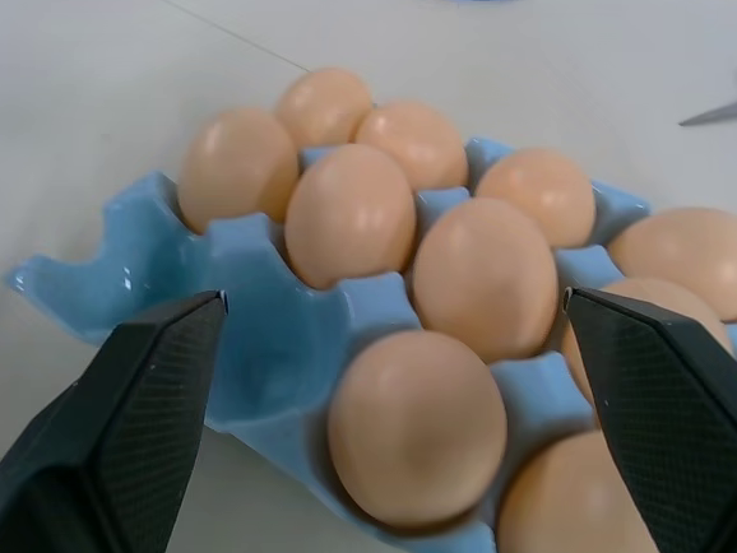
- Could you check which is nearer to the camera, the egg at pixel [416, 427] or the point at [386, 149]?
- Of the two, the egg at pixel [416, 427] and the point at [386, 149], the one nearest the camera is the egg at pixel [416, 427].
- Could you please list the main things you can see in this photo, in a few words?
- Brown eggs, a blue egg tray, black gripper fingers, a pale surface
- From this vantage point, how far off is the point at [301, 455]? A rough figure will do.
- The range from the camera to the point at [301, 455] is 11 cm.
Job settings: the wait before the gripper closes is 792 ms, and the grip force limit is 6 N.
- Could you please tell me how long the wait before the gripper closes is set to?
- The wait before the gripper closes is set to 792 ms.
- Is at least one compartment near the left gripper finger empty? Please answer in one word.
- Yes
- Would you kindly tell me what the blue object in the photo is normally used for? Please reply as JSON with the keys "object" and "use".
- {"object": "egg tray", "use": "holding and storing eggs"}
